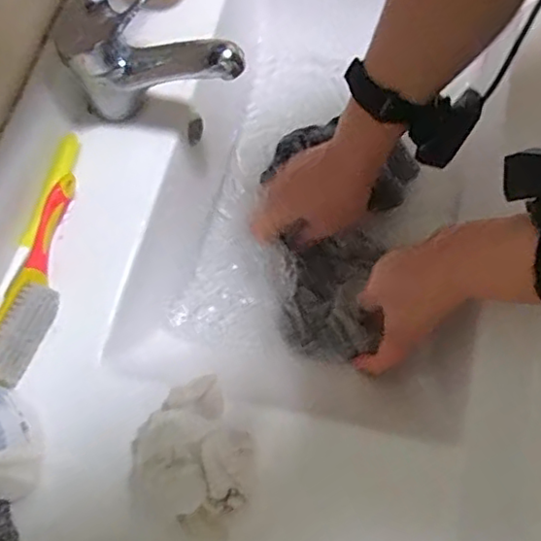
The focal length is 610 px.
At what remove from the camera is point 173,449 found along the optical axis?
0.420 metres

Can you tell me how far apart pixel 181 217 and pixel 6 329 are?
8.96 inches

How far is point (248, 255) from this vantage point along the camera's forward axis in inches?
24.98

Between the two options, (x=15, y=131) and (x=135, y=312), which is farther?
(x=135, y=312)

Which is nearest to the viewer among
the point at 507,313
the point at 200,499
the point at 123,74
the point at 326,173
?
the point at 200,499

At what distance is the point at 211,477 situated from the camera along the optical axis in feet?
1.381

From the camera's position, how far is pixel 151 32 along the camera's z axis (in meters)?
0.615

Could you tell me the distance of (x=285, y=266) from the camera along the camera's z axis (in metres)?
0.589

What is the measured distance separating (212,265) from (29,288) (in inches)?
7.51

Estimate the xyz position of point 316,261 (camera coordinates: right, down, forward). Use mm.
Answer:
(47, -11, 607)

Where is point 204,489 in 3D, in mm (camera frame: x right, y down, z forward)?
(-41, 142, 417)

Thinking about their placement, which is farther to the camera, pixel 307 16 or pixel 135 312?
pixel 307 16

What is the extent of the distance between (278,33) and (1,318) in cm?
42.6

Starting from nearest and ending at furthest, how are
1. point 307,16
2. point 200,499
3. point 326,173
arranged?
point 200,499 < point 326,173 < point 307,16

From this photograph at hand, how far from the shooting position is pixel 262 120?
69.7cm

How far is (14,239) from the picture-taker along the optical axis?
20.61 inches

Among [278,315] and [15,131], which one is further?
[278,315]

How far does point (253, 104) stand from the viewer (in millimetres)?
702

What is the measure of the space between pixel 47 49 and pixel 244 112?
229 mm

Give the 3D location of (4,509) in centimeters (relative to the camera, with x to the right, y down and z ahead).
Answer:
(-18.0, 16.2, 44.9)

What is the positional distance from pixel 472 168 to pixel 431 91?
0.113 meters

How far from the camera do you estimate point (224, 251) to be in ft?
2.098

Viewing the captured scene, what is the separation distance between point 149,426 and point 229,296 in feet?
0.679
